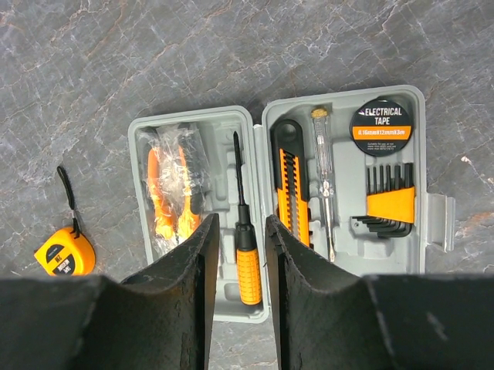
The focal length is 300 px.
The lateral correction needed for the tape measure near (x=67, y=253) is to the left.
Along the gripper's pointing direction, the tape measure near (x=67, y=253) lies ahead of the fingertips by 7 cm.
The distance between the lens and the smaller screwdriver near (x=245, y=246) is 27 cm.
